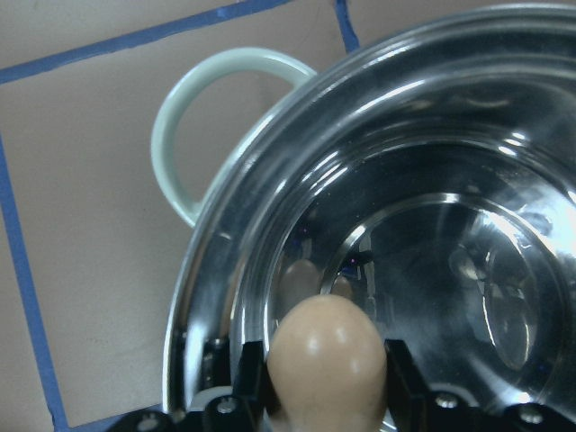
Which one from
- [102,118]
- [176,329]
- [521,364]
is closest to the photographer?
[176,329]

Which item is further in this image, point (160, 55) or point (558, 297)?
point (160, 55)

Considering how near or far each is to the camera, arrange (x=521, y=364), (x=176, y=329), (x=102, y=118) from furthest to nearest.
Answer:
(x=102, y=118), (x=521, y=364), (x=176, y=329)

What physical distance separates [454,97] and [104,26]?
22.9cm

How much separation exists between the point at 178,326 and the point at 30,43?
241 millimetres

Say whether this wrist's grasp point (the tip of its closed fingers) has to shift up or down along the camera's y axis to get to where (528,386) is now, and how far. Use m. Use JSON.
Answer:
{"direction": "down", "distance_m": 0.030}

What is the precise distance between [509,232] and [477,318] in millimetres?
49

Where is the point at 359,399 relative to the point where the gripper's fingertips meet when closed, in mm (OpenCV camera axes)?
(9, -1, -30)

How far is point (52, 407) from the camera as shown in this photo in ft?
0.861

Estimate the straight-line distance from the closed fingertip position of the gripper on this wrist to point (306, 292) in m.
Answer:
0.057

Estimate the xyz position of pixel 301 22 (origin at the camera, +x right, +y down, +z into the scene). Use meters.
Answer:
(0.006, -0.125, 0.270)

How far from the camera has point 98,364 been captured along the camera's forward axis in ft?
0.863

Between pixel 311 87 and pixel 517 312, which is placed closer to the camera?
pixel 311 87

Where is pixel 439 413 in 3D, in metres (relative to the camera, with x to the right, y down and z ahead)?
(0.038, 0.051, 0.106)

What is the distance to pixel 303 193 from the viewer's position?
19.8 centimetres

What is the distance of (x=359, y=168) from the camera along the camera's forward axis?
0.691 ft

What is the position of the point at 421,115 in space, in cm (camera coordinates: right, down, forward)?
(5.7, -4.4, 18.4)

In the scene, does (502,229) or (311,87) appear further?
(502,229)

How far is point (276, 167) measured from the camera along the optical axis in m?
0.154

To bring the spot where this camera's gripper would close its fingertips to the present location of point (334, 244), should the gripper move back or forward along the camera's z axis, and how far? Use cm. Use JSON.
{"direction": "forward", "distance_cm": 6.3}

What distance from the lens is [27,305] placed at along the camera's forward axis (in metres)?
0.266

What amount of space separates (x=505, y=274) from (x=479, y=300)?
0.064 ft

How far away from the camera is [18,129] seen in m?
0.271

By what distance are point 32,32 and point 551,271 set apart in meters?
0.347

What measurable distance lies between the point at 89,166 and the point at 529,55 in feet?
0.816

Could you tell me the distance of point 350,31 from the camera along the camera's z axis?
10.60 inches

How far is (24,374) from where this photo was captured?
0.264 meters
